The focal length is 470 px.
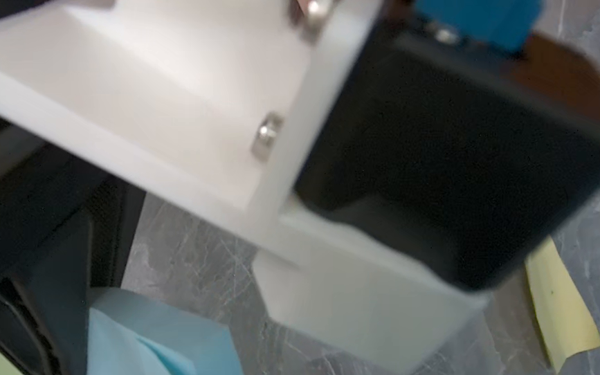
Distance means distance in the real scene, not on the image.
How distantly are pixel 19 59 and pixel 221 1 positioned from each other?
31 millimetres

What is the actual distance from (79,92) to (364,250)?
0.05 m

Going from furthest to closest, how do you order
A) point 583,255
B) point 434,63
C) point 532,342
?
point 583,255 → point 532,342 → point 434,63

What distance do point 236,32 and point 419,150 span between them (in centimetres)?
3.2

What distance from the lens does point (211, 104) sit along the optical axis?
0.07 m

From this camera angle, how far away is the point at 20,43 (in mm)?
66

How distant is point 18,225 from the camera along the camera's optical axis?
7.3 cm

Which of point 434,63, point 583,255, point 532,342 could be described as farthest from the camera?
point 583,255

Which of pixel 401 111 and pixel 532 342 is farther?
pixel 532 342

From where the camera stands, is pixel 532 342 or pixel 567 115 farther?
pixel 532 342

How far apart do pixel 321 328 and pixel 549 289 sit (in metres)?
0.37

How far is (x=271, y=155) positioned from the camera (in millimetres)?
64

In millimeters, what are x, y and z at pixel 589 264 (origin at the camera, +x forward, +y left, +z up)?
(428, -217, -60)

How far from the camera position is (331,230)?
0.07 metres

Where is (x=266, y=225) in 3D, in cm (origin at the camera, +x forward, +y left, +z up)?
(6.7, 0.5, -0.5)

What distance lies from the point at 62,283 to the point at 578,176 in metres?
0.09

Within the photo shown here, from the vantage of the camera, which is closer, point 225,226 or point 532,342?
point 225,226

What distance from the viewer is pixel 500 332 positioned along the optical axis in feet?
1.23

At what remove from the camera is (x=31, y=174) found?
0.07 m

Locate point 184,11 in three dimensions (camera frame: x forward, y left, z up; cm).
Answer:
(7.3, 1.9, 2.5)

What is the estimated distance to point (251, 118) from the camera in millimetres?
75

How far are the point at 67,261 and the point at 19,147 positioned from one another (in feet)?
0.10

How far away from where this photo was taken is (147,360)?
0.10 meters
